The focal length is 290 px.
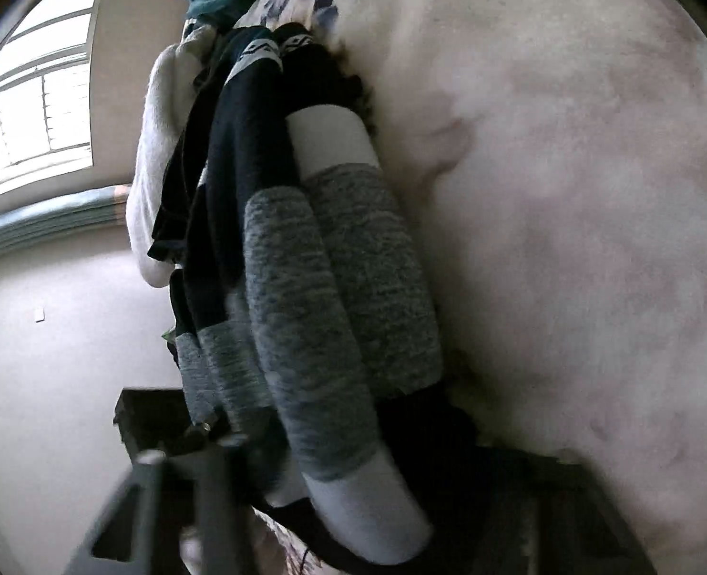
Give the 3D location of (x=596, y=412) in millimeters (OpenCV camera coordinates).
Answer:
(68, 34, 56)

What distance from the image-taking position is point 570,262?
2.46 inches

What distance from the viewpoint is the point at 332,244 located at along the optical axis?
80 millimetres

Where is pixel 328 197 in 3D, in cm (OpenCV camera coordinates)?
(-0.7, -2.5, 8.1)

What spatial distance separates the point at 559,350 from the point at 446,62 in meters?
0.10

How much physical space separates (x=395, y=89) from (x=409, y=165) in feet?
0.12

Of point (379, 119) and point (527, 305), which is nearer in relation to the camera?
point (527, 305)

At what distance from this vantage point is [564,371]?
0.215ft

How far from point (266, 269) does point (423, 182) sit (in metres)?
0.06

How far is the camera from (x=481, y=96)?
0.243 ft

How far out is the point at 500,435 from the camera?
84 millimetres

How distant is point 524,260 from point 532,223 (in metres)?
0.01

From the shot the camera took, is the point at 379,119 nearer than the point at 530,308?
No

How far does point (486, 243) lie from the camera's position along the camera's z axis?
83mm

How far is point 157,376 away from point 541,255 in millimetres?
2021

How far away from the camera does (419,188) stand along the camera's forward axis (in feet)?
0.33

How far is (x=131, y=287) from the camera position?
5.189 ft

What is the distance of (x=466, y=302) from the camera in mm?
91

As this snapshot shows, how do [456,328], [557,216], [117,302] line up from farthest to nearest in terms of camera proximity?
[117,302], [456,328], [557,216]

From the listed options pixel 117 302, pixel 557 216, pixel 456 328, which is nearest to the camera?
pixel 557 216

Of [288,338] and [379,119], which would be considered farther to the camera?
[379,119]

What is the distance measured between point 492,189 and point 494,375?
2.32 inches

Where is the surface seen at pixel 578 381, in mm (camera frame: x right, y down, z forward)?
(63, 25, 62)
